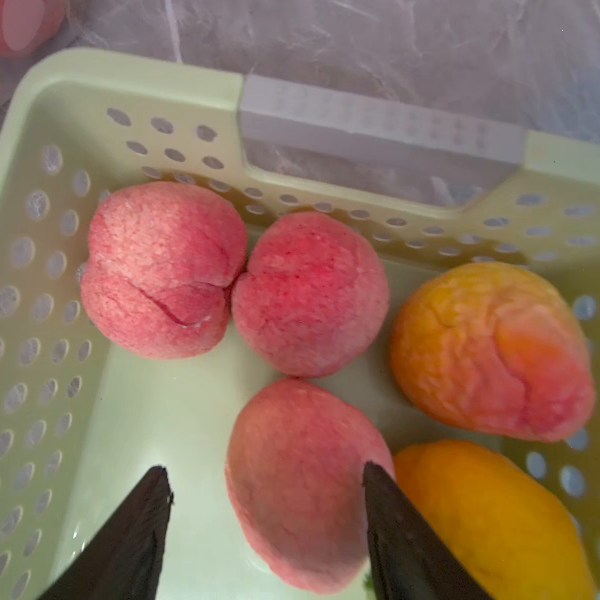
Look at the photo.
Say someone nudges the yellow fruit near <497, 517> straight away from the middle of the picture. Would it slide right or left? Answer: right
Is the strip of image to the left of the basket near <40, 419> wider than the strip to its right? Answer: no
